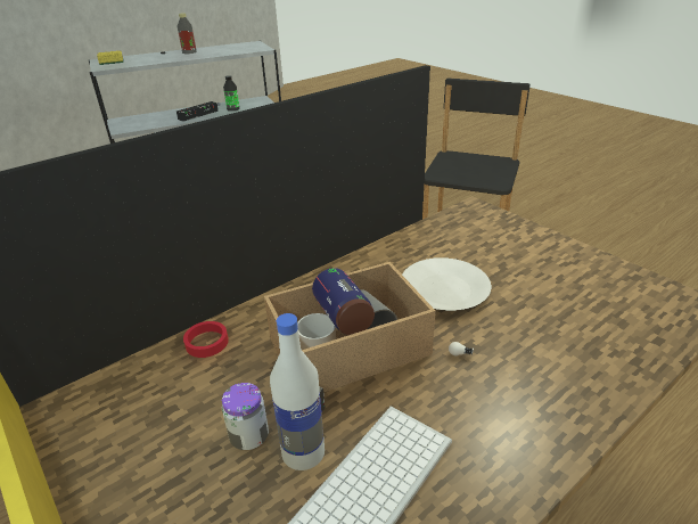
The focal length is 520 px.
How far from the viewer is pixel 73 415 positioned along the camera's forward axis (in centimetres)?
100.9

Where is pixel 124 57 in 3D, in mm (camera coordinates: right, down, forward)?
(-990, -902, 2316)

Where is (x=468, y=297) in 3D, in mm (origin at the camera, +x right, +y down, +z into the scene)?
(291, 87, 1268)

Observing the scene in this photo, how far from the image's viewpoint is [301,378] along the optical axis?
31.03 inches

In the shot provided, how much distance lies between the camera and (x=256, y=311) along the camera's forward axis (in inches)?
49.52

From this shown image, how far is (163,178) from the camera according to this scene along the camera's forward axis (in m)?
1.267

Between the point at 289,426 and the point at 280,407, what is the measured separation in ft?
0.136

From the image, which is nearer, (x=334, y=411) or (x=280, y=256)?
(x=334, y=411)

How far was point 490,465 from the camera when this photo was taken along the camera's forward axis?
0.887 meters

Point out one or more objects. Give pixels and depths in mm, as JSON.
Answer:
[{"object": "bottle", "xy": [296, 400], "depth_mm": 796}, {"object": "plate", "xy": [449, 283], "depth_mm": 1323}, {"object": "keyboard", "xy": [372, 481], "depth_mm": 854}]

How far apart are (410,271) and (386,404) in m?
0.430

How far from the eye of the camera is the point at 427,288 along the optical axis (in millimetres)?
1305

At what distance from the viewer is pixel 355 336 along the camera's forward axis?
3.261 feet

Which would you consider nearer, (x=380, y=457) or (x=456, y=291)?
(x=380, y=457)

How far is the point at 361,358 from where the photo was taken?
1031 mm

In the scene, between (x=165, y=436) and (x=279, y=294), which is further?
(x=279, y=294)

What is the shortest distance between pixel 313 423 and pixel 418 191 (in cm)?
122.5

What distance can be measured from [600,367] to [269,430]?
2.225 feet
